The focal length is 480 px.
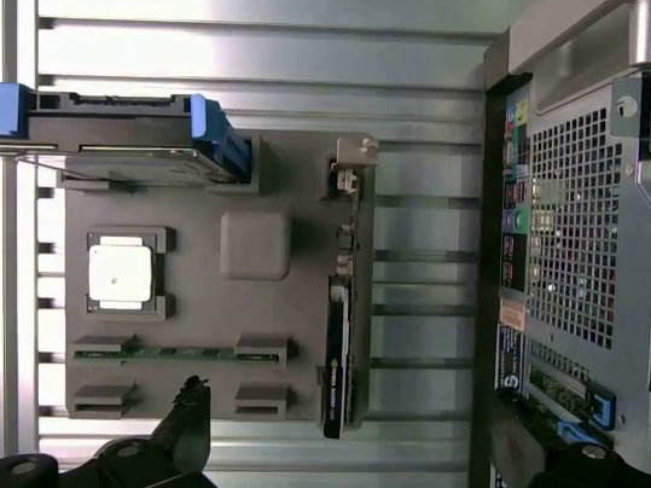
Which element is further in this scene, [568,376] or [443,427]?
[443,427]

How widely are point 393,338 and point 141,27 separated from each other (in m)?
0.288

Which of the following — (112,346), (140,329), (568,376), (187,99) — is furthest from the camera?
(140,329)

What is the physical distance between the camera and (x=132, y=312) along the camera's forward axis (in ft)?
1.061

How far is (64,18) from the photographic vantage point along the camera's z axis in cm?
33.6

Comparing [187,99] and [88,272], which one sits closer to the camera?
[187,99]

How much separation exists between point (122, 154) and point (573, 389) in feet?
0.804

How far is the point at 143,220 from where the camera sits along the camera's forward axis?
332 mm

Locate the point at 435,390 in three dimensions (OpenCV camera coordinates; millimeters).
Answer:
(81, 109, 352)

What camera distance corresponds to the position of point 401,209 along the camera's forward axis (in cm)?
34.7

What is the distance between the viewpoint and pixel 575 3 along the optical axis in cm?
21.8

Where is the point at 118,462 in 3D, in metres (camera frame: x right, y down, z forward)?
(-0.038, 0.040, 0.087)

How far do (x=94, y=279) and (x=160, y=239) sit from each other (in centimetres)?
5.0

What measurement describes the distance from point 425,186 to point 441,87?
7.3 cm

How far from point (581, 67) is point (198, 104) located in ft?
0.664

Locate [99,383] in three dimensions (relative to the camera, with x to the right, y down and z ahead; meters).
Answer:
(-0.159, 0.098, 0.334)

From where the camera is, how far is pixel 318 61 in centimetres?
34.0

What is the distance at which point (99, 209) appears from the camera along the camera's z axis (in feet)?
1.084

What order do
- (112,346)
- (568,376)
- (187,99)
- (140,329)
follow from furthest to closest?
(140,329)
(112,346)
(568,376)
(187,99)

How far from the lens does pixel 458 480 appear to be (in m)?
0.354

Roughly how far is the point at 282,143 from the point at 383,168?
0.075m

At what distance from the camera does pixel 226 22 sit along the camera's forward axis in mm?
337

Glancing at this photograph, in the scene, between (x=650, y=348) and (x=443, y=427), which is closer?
(x=650, y=348)
